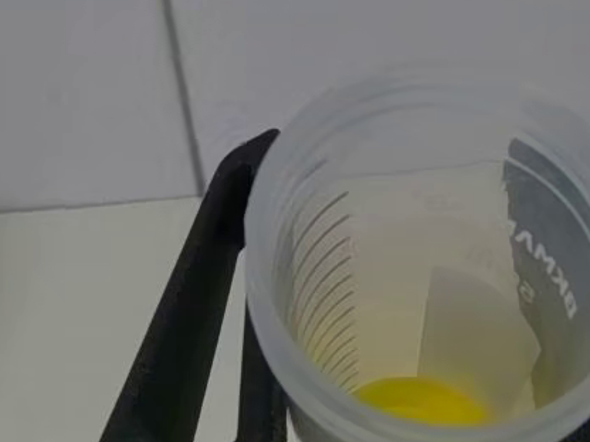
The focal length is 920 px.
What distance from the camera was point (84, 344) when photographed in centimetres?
42.3

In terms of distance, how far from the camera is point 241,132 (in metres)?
0.433

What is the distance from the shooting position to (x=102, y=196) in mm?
465

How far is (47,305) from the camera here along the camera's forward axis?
43.7cm

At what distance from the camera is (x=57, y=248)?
1.498 ft

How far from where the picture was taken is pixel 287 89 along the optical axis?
413 mm

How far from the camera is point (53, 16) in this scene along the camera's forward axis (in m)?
0.372

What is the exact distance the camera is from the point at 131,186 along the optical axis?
1.509ft

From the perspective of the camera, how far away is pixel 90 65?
15.53 inches
